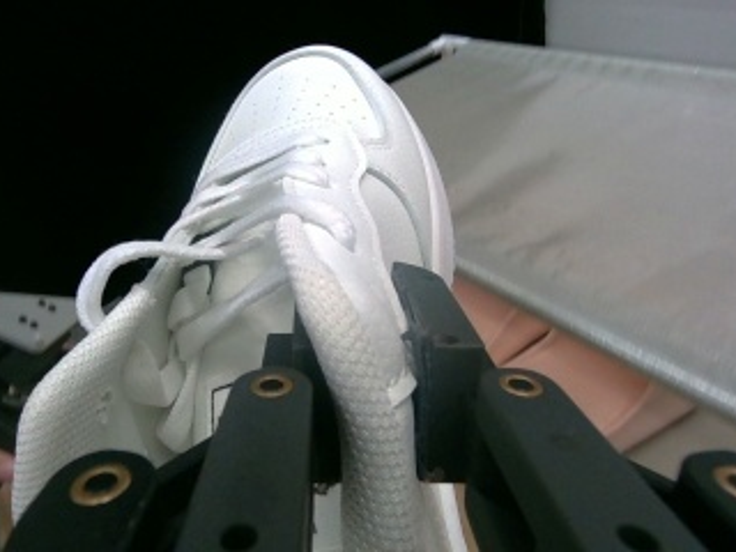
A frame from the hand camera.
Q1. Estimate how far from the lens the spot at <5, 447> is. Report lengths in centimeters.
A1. 27.5 centimetres.

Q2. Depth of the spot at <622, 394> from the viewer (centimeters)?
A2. 35.8 centimetres.

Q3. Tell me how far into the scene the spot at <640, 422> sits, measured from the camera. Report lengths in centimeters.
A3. 35.2 centimetres.

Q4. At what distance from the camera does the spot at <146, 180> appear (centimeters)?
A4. 105.7 centimetres.

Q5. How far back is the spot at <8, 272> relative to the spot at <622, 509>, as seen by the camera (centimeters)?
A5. 88.2 centimetres.

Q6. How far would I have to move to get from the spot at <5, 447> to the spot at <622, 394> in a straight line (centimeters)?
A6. 39.6 centimetres.

